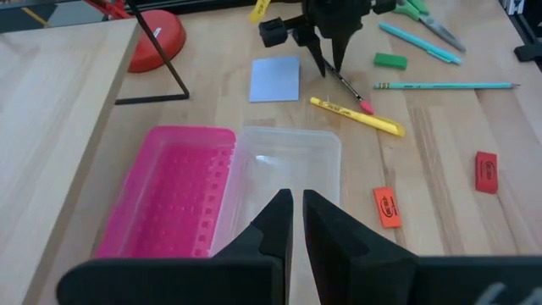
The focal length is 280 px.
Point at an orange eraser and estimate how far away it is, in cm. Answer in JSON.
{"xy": [386, 204], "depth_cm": 31.1}
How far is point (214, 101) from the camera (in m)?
0.43
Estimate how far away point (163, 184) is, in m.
0.37
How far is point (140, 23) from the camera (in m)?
0.32
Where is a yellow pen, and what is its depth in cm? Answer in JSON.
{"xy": [375, 121], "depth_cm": 36.1}
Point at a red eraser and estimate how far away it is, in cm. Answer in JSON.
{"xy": [486, 159], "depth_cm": 31.9}
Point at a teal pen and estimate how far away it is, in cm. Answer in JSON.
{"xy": [439, 53], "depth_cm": 40.7}
